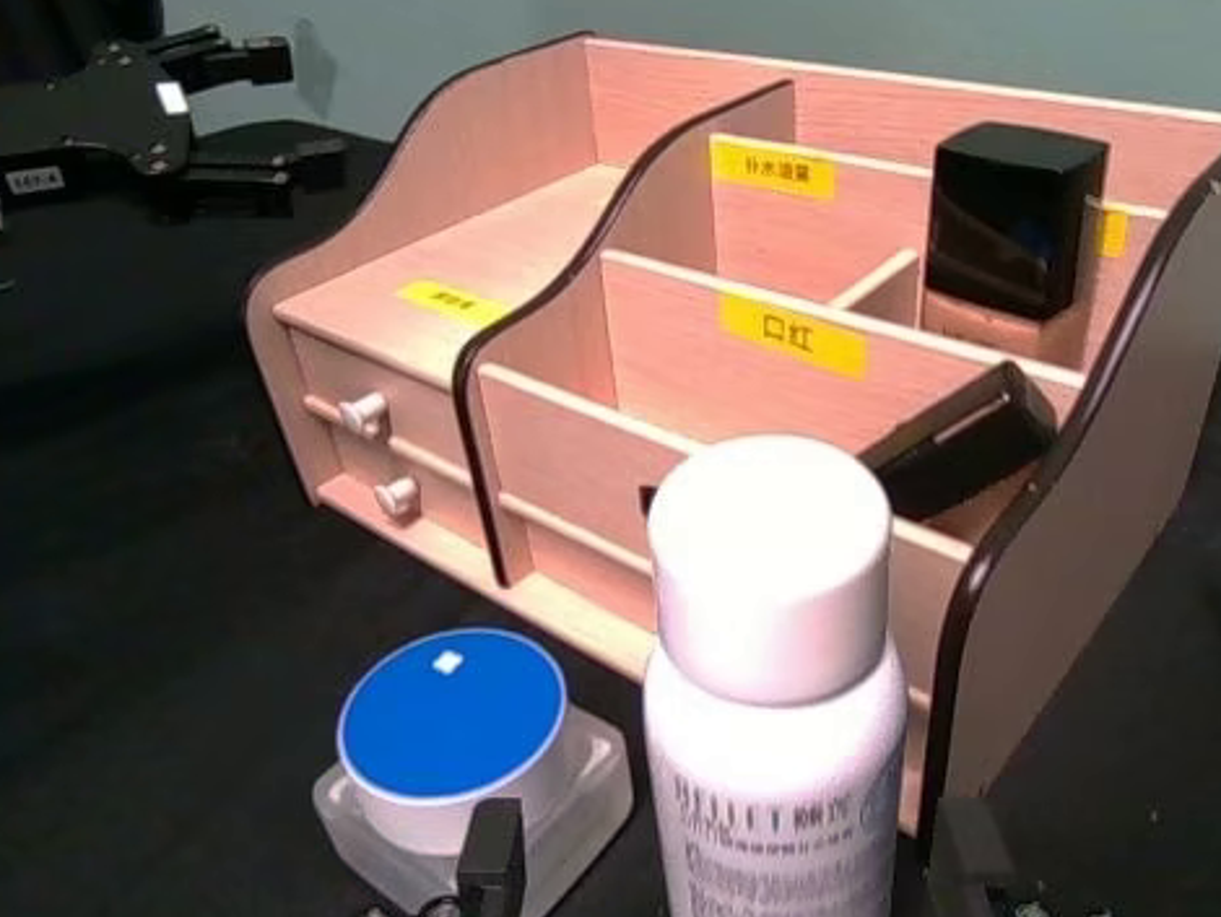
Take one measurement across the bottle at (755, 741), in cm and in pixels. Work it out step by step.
True size ≈ 4.0 cm
Edges: (648, 741), (902, 741)
Apparent size = 902 - 648 = 254 px
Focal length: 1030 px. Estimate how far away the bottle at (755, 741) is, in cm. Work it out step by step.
Distance = focal length · true size / apparent size = 1030 · 4.0 / 254 = 16.2 cm
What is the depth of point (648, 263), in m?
0.316
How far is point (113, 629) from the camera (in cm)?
35.3
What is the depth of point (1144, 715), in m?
0.290
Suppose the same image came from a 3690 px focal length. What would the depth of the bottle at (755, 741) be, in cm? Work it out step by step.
Distance = focal length · true size / apparent size = 3690 · 4.0 / 254 = 58.1 cm
